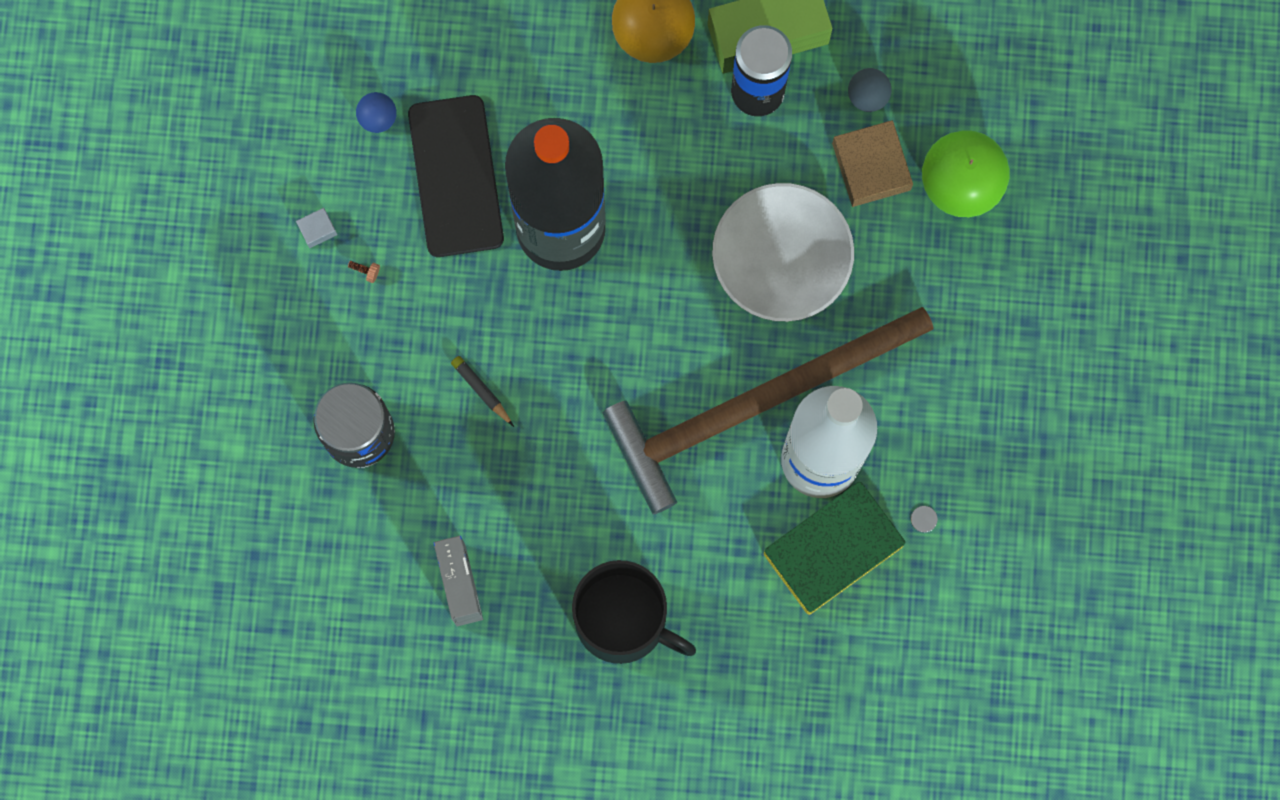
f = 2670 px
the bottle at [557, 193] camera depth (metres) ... 2.4
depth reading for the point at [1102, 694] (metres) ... 2.5
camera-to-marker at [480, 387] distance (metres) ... 2.6
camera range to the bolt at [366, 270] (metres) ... 2.6
